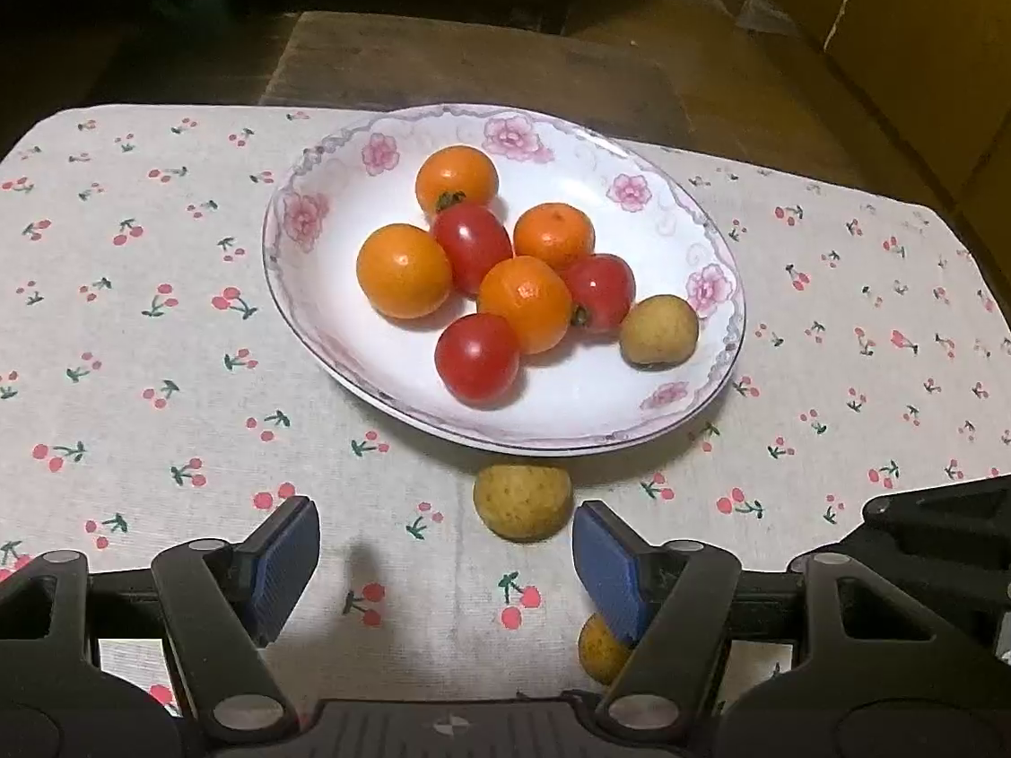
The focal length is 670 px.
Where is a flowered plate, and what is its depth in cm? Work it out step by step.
Pixel: (579, 400)
Endpoints: (272, 198), (734, 359)
Apparent size = √((734 − 272)² + (359 − 198)²) = 489 px
Physical size ≈ 17.9 cm
Distance from the camera = focal length × physical size ÷ apparent size = 670 × 17.9 ÷ 489 = 24.5 cm
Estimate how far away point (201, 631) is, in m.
0.08
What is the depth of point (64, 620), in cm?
7.2
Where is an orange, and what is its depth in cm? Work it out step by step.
Pixel: (405, 271)
Endpoints: (378, 230), (429, 312)
Apparent size = √((429 − 378)² + (312 − 230)²) = 97 px
Physical size ≈ 3.5 cm
Distance from the camera = focal length × physical size ÷ apparent size = 670 × 3.5 ÷ 97 = 24.2 cm
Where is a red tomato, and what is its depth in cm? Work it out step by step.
Pixel: (479, 356)
Endpoints: (459, 319), (497, 396)
Apparent size = √((497 − 459)² + (396 − 319)²) = 86 px
Physical size ≈ 2.8 cm
Distance from the camera = focal length × physical size ÷ apparent size = 670 × 2.8 ÷ 86 = 21.8 cm
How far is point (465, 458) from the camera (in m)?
0.23
